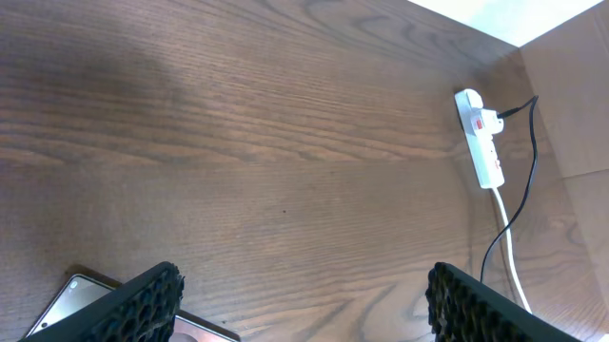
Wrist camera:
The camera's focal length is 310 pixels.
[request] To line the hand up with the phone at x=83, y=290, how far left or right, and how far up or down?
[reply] 0.177 m left, then 0.119 m down
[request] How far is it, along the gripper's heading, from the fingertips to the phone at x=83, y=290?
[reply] 0.105 m
